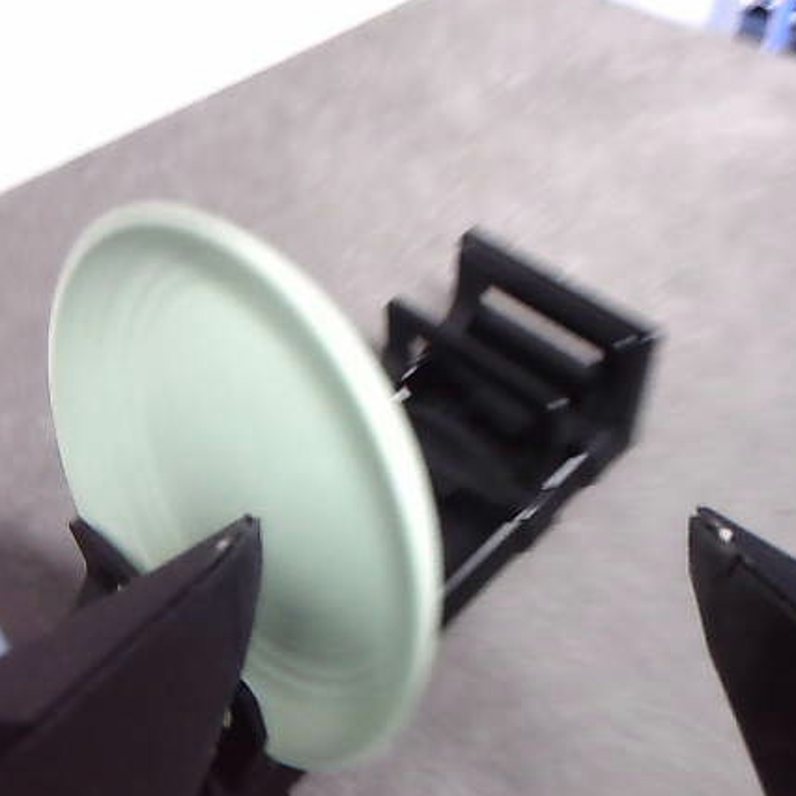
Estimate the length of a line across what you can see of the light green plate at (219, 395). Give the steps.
True size ≈ 19.0 cm
Edges: (77, 244), (424, 682)
Size in the image = √((424 - 77)² + (682 - 244)²) = 559 px
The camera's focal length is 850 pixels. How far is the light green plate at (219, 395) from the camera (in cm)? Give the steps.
Depth = focal length · true size / size in the image = 850 · 19.0 / 559 = 28.9 cm
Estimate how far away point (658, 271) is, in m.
0.535
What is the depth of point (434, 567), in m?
0.256
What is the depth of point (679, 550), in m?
0.398
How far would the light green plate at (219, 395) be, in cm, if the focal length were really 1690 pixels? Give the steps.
Depth = focal length · true size / size in the image = 1690 · 19.0 / 559 = 57.4 cm
